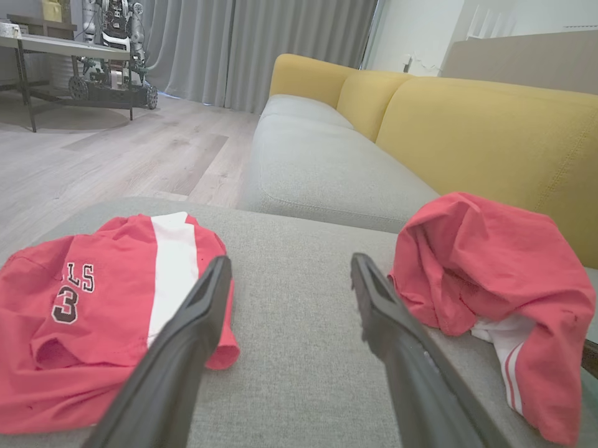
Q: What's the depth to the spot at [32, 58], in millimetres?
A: 2384 mm
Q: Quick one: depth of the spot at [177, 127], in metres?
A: 2.285 m
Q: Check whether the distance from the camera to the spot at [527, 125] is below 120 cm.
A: yes
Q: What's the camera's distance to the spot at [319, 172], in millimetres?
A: 764 mm
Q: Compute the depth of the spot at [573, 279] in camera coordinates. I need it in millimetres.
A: 263 mm
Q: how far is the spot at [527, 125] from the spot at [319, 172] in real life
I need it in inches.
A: 19.3 in
